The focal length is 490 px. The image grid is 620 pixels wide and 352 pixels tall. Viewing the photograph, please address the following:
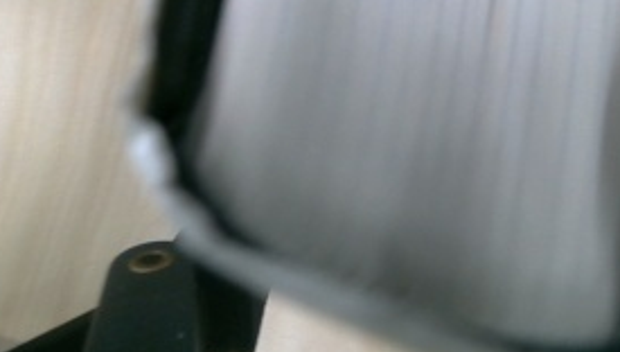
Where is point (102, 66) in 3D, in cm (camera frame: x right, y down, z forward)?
(-11.7, -6.2, 27.8)

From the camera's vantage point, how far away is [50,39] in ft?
0.937

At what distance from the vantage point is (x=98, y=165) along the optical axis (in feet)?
0.878

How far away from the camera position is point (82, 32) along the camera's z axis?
0.284 metres

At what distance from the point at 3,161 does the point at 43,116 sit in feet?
0.105

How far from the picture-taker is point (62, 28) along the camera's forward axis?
0.939 ft

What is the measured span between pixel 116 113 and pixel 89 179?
3.8cm

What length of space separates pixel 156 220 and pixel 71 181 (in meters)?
0.053

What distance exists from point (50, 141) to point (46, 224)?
0.045 m

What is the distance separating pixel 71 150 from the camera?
0.271 meters

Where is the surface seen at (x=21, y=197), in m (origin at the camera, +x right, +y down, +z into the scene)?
(-0.153, 0.011, 0.270)

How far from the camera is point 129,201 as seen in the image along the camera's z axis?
262mm

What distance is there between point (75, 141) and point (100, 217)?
1.79 inches

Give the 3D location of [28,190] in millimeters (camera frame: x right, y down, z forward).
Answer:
(-150, 7, 270)

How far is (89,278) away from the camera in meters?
0.257

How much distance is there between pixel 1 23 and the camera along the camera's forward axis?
292 mm

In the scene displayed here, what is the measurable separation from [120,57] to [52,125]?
52mm

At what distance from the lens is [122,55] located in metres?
0.278
